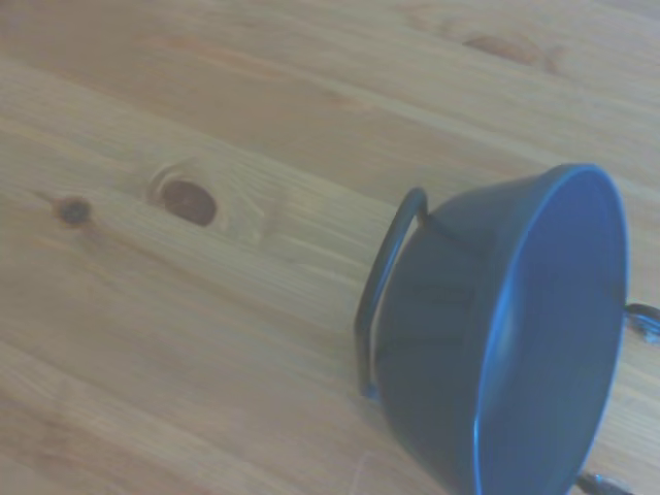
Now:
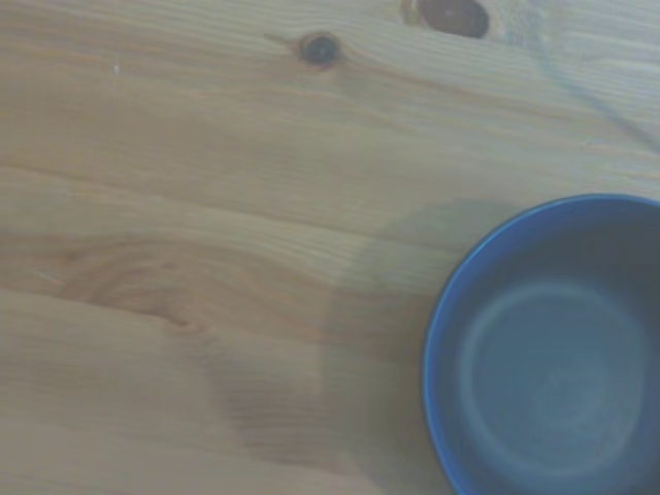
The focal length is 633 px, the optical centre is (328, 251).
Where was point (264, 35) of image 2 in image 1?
[35, 192]
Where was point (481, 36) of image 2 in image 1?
[206, 225]
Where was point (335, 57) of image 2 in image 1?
[84, 220]
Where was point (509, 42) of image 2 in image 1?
[227, 234]
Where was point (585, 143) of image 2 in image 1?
[263, 335]
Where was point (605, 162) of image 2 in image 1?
[276, 356]
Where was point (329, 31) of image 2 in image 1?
[86, 197]
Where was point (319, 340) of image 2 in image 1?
out of view
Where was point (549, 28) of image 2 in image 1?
[264, 228]
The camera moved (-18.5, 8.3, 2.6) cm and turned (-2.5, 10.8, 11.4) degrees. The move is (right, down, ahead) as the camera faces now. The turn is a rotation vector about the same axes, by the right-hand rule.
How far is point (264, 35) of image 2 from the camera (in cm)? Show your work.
Match in image 1: (35, 192)
Lens distortion: small
With the camera's turn undone = (35, 192) rotated by (2.5, -10.8, -11.4) degrees = (-136, 235)
Shift in x = -136 - 264 = -400 px
Pixels from centre = -136 - 328 = -464 px
Depth = (focal length * move right - pixels from centre * move ahead) / shift = (633 * (-18.5) - (-464) * 2.6) / (-400) = (-11710.5 - (-1206.4)) / (-400) = -10504.1 / (-400) = 26.3 cm
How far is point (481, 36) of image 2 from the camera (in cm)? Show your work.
Match in image 1: (206, 225)
Lens distortion: small
With the camera's turn undone = (206, 225) rotated by (2.5, -10.8, -11.4) degrees = (71, 234)
Shift in x = 71 - 481 = -410 px
Pixels from centre = 71 - 328 = -257 px
Depth = (focal length * move right - pixels from centre * move ahead) / shift = (633 * (-18.5) - (-257) * 2.6) / (-410) = (-11710.5 - (-668.2)) / (-410) = -11042.3 / (-410) = 26.9 cm
